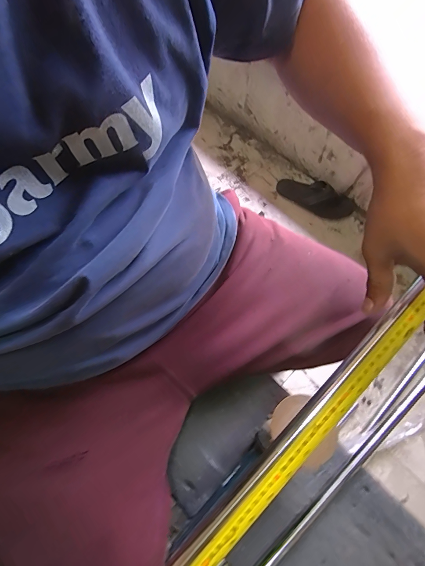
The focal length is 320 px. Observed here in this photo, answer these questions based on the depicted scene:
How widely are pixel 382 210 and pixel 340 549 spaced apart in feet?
1.629

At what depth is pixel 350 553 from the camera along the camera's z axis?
47.1 cm

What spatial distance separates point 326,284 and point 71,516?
0.444 m

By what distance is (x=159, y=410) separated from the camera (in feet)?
1.352

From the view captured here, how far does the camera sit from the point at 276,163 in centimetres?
129.6

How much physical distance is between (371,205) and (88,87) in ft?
0.813

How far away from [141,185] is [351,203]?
3.476ft

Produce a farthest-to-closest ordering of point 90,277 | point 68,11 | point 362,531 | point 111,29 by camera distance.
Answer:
point 362,531 > point 90,277 > point 111,29 > point 68,11

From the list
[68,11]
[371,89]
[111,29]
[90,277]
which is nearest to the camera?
[68,11]

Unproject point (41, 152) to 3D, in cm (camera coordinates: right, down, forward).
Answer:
(-11.7, -8.9, 21.8)

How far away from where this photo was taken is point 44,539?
31.6 centimetres

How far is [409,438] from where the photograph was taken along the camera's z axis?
869 millimetres

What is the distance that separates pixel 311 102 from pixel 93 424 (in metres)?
0.437

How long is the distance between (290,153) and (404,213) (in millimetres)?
1098

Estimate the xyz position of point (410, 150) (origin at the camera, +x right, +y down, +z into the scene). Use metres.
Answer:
(0.160, -0.107, 0.259)

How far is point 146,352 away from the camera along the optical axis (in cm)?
40.8

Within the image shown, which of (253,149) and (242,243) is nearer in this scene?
(242,243)

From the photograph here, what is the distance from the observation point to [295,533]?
47.9 centimetres

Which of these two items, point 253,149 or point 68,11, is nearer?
point 68,11

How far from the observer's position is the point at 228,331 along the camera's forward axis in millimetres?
462

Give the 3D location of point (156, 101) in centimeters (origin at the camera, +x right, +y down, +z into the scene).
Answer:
(-4.3, -14.1, 24.9)

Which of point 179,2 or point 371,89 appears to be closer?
point 179,2

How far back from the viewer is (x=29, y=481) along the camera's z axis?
32.9 centimetres
